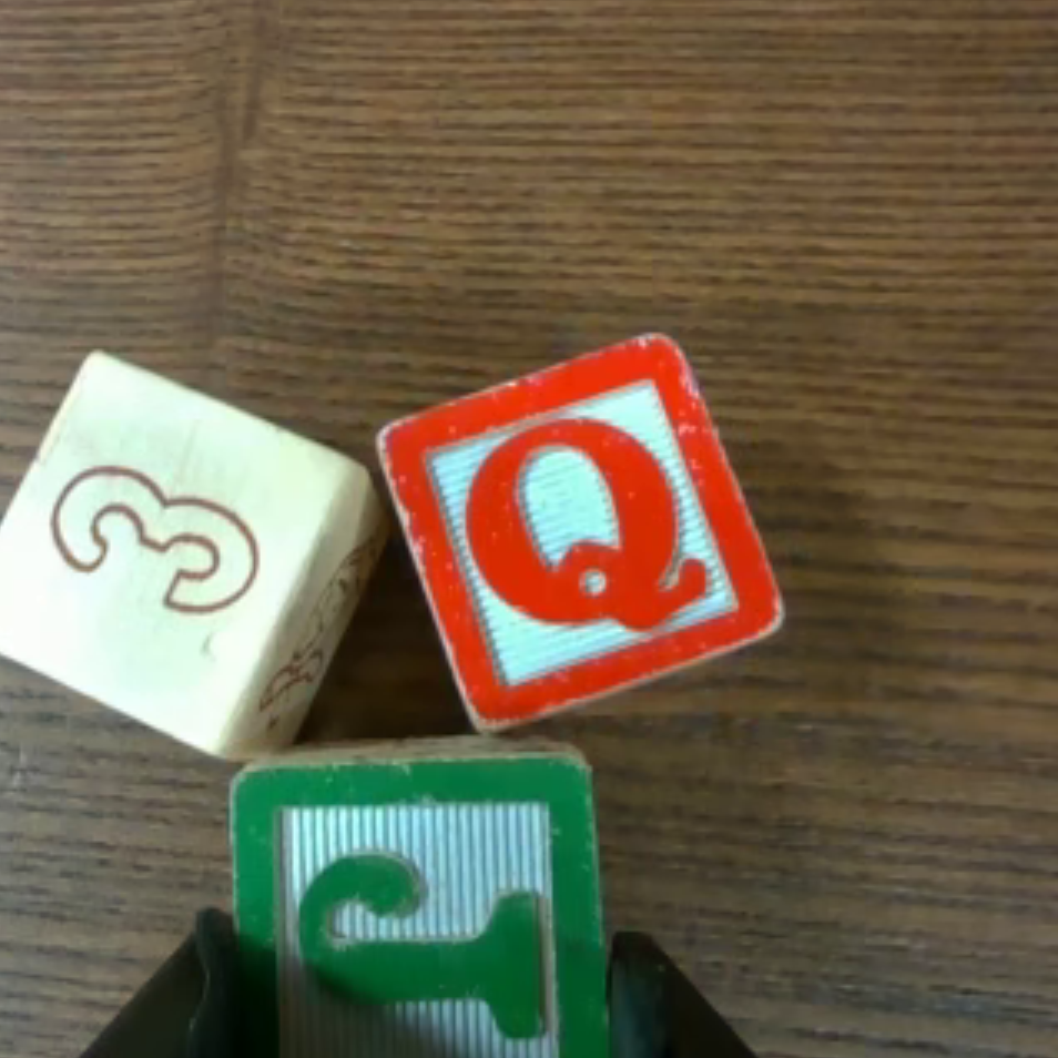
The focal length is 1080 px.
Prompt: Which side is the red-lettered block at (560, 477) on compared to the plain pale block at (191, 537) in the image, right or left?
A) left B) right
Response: B) right

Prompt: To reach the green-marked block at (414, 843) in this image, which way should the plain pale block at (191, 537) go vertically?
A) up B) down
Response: B) down

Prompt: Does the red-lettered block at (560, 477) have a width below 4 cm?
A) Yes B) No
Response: A) Yes

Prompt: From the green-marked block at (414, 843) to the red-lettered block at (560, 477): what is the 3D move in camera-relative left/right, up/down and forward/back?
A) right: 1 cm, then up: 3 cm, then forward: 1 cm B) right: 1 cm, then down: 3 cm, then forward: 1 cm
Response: A) right: 1 cm, then up: 3 cm, then forward: 1 cm

